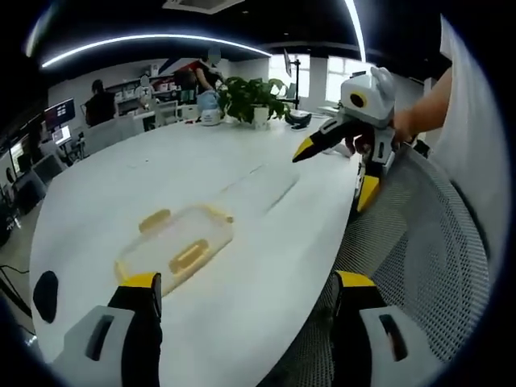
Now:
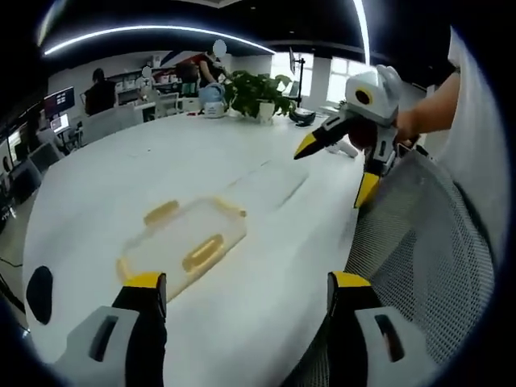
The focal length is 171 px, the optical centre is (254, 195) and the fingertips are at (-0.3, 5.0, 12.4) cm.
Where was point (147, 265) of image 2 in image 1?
[142, 267]
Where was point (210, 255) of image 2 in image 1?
[195, 259]
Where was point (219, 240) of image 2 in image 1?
[204, 245]
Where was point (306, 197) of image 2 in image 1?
[297, 200]
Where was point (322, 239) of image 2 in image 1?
[315, 240]
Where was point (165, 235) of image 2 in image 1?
[159, 241]
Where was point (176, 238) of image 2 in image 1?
[168, 243]
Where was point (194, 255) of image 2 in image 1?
[180, 259]
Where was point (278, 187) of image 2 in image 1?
[268, 191]
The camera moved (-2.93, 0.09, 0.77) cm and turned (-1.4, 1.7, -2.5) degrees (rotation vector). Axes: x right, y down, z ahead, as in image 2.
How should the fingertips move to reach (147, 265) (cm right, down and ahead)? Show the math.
In image 1: (142, 267)
Lens distortion: too large to triangulate
Estimated depth: about 17.3 cm
Right of the camera: about -13.7 cm
Down from the camera: about 9.0 cm
From the fingertips = (right, down, depth) - fingertips = (-13.7, 9.0, 17.3) - (-0.3, 5.0, 12.4) = (-13.4, 4.0, 4.9) cm
If I closed now, would that point be between the fingertips? no
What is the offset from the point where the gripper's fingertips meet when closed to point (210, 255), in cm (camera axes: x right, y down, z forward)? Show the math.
In image 1: (195, 259)
Lens distortion: too large to triangulate
Estimated depth: about 18.4 cm
Right of the camera: about -5.2 cm
Down from the camera: about 7.0 cm
From the fingertips = (right, down, depth) - fingertips = (-5.2, 7.0, 18.4) - (-0.3, 5.0, 12.4) = (-4.9, 2.0, 6.0) cm
If I closed now, would that point be between the fingertips? no
